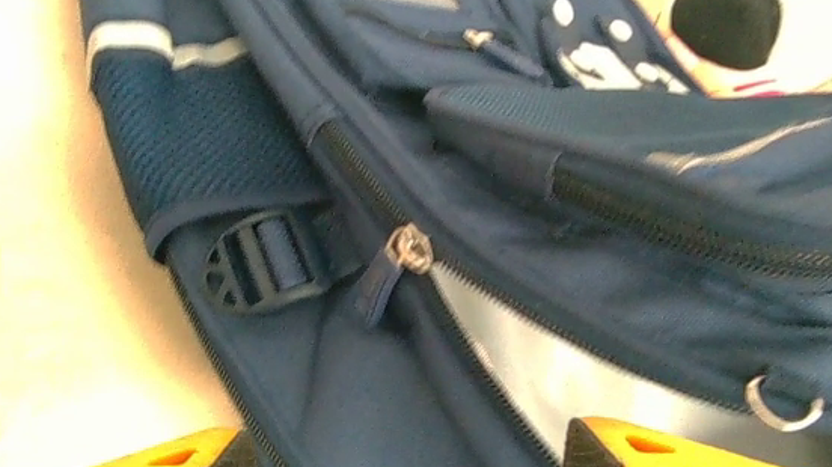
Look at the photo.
Q1. Relative to the round buckle, does the gripper go toward or away from it when sliding slightly left in the camera's view?
A1. Away from.

Q2. If this image were split down the middle into two tiles, which tile would hold the round buckle, left or right?
A2. Right.

